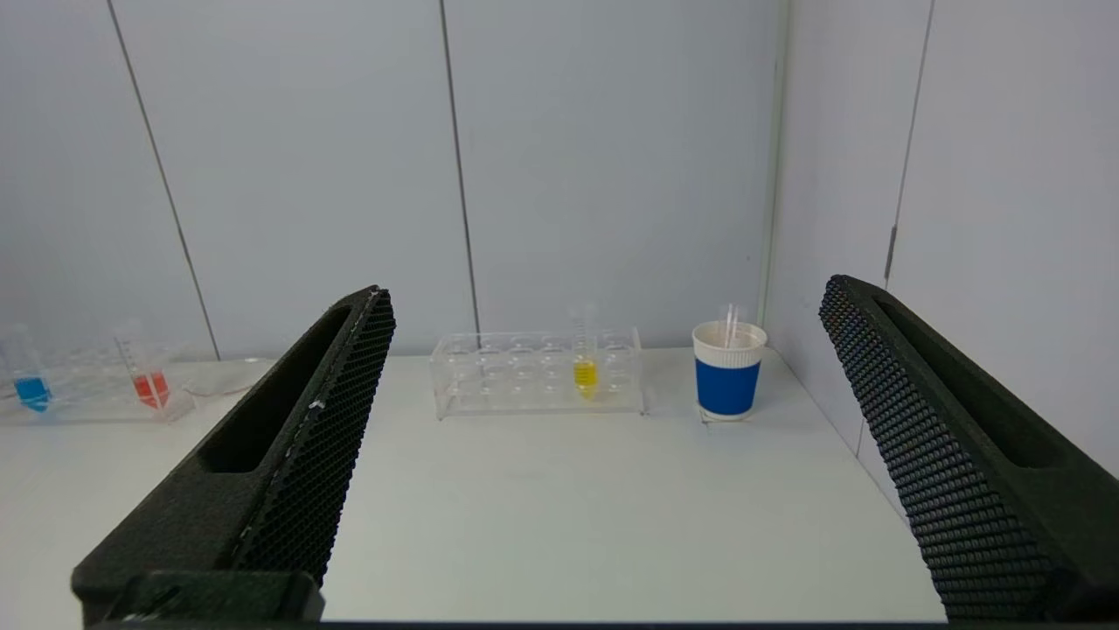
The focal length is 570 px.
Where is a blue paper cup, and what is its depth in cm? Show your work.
Location: (728, 366)
Edges: (696, 371), (759, 371)
Size in pixels = 759 - 696 = 63 px
True size ≈ 6.4 cm
Distance = focal length · true size / size in pixels = 570 · 6.4 / 63 = 57.9 cm
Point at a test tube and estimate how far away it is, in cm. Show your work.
Location: (17, 348)
Edges: (8, 328), (42, 411)
Size in pixels = √((42 - 8)² + (411 - 328)²) = 90 px
True size ≈ 10.7 cm
Distance = focal length · true size / size in pixels = 570 · 10.7 / 90 = 67.8 cm
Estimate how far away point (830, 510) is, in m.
0.48
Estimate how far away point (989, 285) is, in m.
0.36
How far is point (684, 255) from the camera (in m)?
0.77
